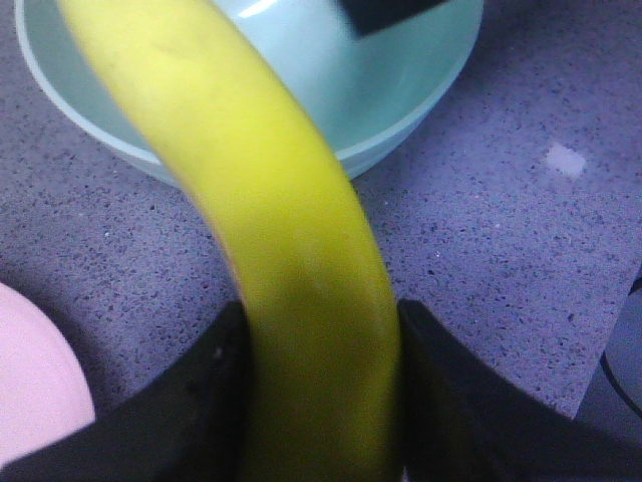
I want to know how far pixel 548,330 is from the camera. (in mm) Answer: Pixel 548,330 sits about 255 mm away.
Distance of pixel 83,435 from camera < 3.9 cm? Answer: No
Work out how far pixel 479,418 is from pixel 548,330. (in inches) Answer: They're about 8.4 in apart.
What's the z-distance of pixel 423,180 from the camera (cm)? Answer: 28.5 cm.
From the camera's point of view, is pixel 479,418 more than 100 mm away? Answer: No
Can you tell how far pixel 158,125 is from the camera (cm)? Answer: Looks like 11.7 cm.
